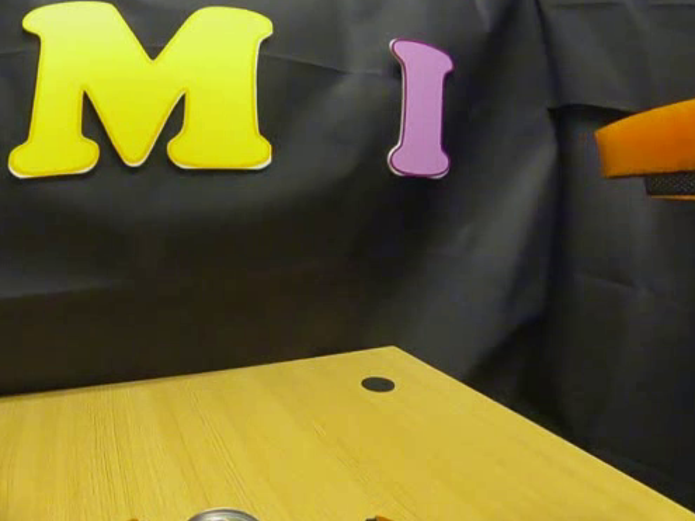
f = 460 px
**For this image, determine the depth of the point at (x=419, y=295). Measure in meters. Use a full sentence.**
The range from the camera to the point at (x=419, y=295) is 0.817 m.

**How far into the scene is the point at (x=476, y=86), counting from the camera, in meters? Use a full sentence.**
The point at (x=476, y=86) has a depth from the camera of 0.810 m.

**Tell me how far into the scene the point at (x=3, y=421) sits, measured from the camera. Measure in meters. Use a full sentence.**
The estimated depth of the point at (x=3, y=421) from the camera is 0.414 m.

**How far is the point at (x=440, y=245) from where the picture was taken, in meters? Use a full sentence.**
In this image, the depth of the point at (x=440, y=245) is roughly 0.819 m.

**Distance, the point at (x=419, y=295) to the point at (x=440, y=245), in meters? Use a full sentence.**
In the real scene, the point at (x=419, y=295) and the point at (x=440, y=245) are separated by 0.113 m, point to point.

